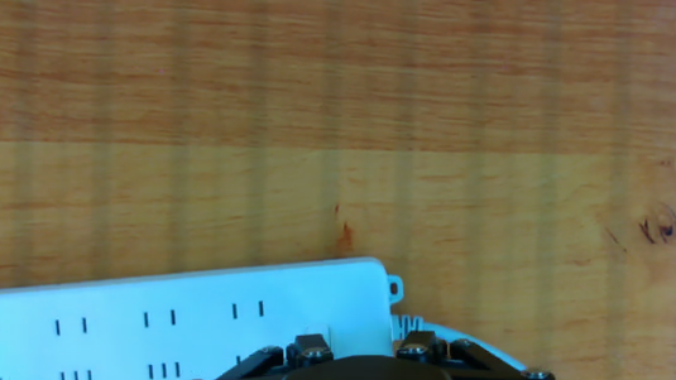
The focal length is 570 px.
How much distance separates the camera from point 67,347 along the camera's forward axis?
27.8 centimetres

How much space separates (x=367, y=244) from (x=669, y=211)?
0.168 meters

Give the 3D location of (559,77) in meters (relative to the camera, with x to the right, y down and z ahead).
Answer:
(0.120, -0.061, 0.306)

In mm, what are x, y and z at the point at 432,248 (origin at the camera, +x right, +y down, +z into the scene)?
(51, 32, 307)

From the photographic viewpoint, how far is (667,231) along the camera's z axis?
1.007ft

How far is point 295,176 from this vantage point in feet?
1.005

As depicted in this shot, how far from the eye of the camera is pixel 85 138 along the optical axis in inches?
12.05

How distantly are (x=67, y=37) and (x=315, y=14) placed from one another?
0.129 m

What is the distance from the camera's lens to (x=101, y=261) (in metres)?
0.306

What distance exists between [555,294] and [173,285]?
0.200 metres

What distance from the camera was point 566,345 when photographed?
0.307 meters

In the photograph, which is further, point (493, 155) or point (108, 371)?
point (493, 155)

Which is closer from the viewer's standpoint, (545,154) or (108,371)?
(108,371)

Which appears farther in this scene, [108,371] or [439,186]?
[439,186]

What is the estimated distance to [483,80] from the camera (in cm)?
30.6

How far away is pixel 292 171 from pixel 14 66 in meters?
0.152

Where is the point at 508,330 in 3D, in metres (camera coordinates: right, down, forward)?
(0.093, 0.077, 0.307)

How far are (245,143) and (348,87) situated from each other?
62mm

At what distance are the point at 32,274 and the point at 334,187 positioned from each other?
0.163 m

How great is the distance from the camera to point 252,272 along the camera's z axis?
28.0cm

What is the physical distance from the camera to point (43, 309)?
0.913 feet
